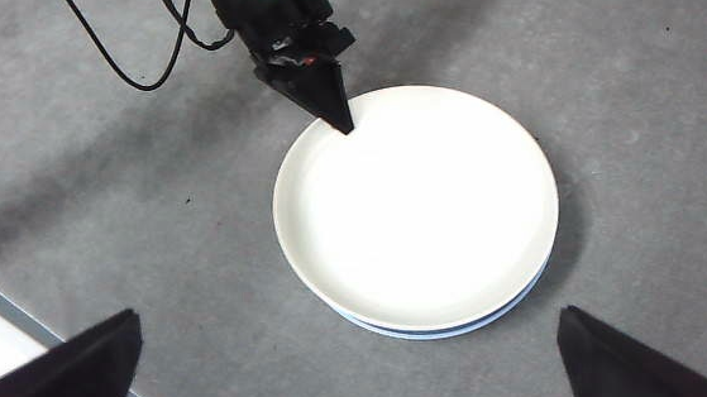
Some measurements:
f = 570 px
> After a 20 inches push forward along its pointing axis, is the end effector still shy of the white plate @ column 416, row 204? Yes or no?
No.
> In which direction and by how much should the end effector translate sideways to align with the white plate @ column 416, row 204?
Close to 5.3 centimetres right.
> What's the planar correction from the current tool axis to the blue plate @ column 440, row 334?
The gripper should go 6.3 centimetres right and 16.4 centimetres down.
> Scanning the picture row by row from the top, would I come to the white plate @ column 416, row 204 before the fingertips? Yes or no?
Yes.
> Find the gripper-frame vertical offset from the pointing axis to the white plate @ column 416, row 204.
The gripper should go 10.2 centimetres down.
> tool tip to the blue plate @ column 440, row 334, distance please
Around 28.7 centimetres, I'd say.
